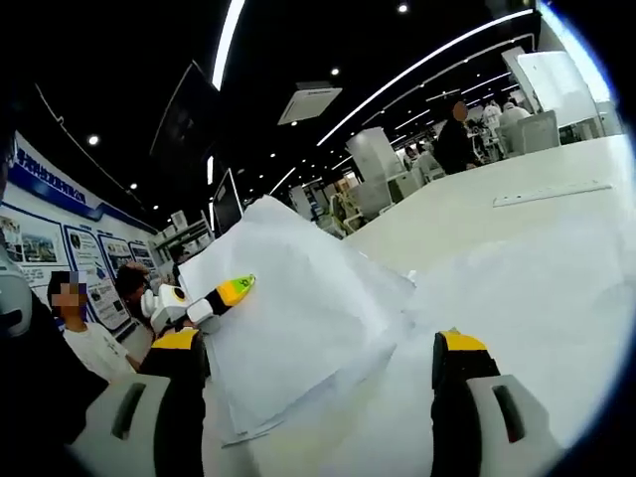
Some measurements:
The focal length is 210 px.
The papers @ column 298, row 314 has a depth from the camera of 20.4 centimeters.
The vector from the papers @ column 298, row 314 to the spot at column 233, row 353 has a length of 9.1 centimeters.
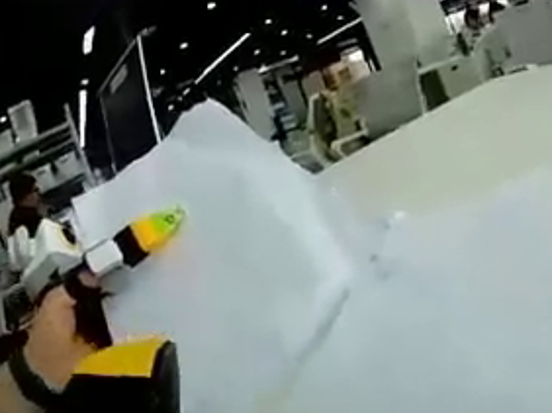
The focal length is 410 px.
The papers @ column 496, row 316 has a depth from the camera of 18.5 centimeters.
The vector from the spot at column 462, row 85 to the papers @ column 496, row 316 has a length of 355.3 centimeters.
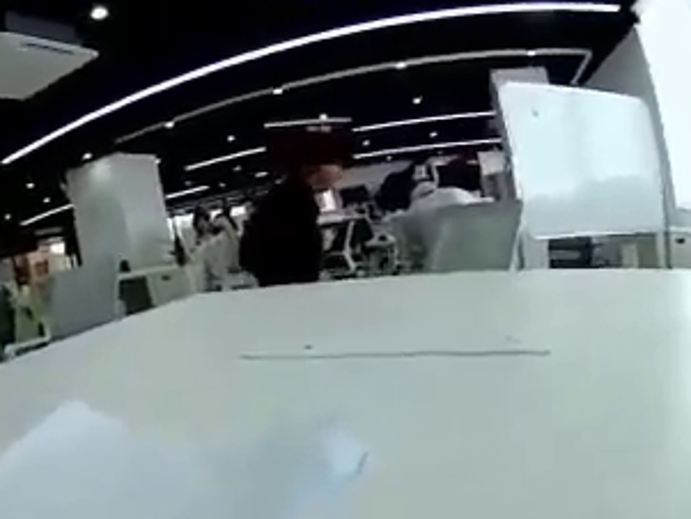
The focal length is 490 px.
The desk @ column 563, row 437 has a depth from the camera of 23.6 centimeters.
The vector from the spot at column 207, row 258 to the desk @ column 563, row 437 has a length of 358.0 centimeters.
